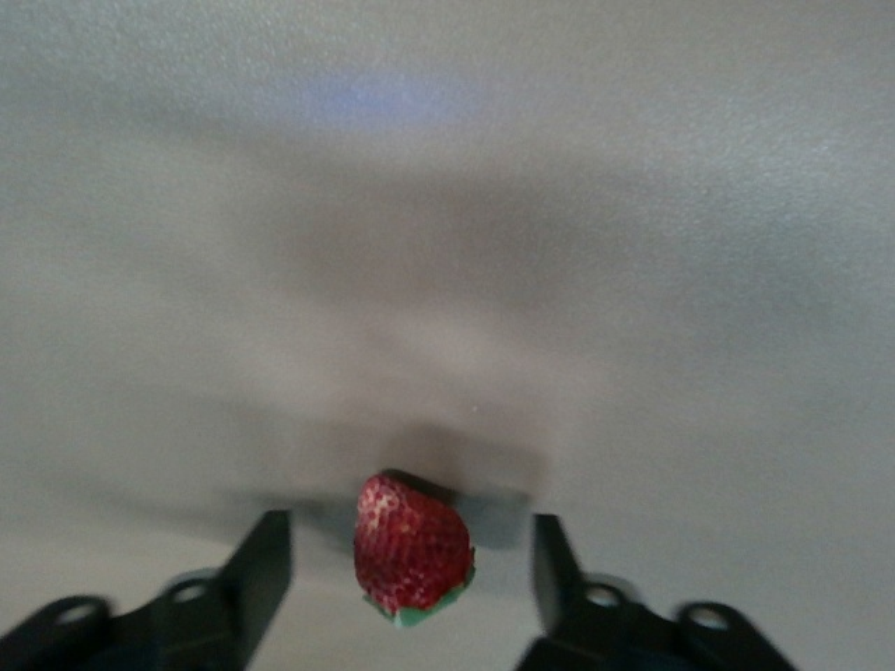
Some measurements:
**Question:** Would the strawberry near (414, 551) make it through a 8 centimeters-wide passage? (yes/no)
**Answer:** Yes.

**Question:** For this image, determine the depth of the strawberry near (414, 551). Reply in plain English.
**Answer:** It's about 13.5 centimeters away.

